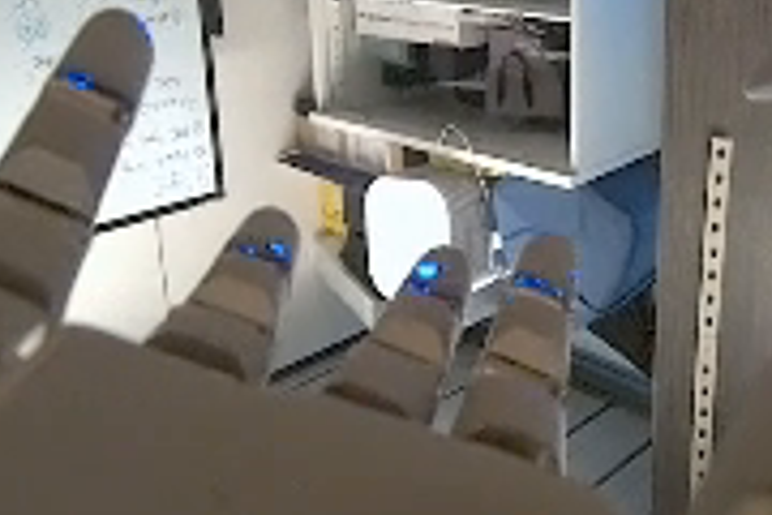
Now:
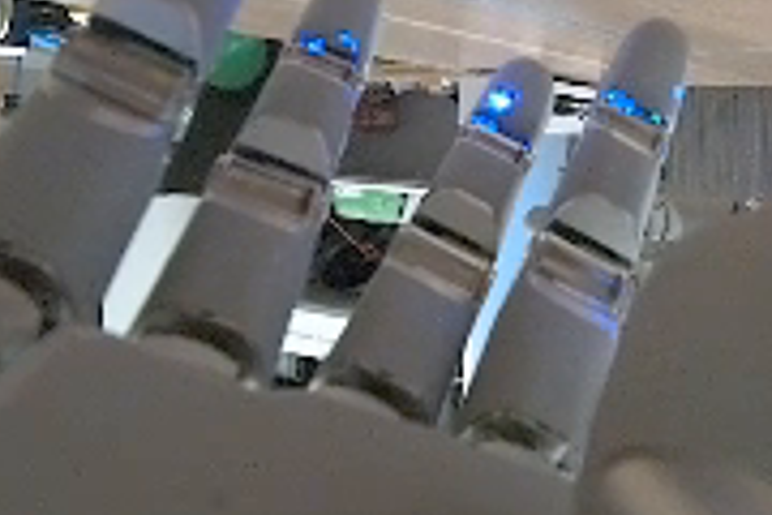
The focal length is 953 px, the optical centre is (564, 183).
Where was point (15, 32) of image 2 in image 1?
out of view
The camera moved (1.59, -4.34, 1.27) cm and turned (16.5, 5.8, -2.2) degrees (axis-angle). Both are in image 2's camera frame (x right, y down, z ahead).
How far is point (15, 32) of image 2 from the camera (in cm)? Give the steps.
Match in image 1: out of view, so can't triangulate
Estimated depth ≈ 73.0 cm
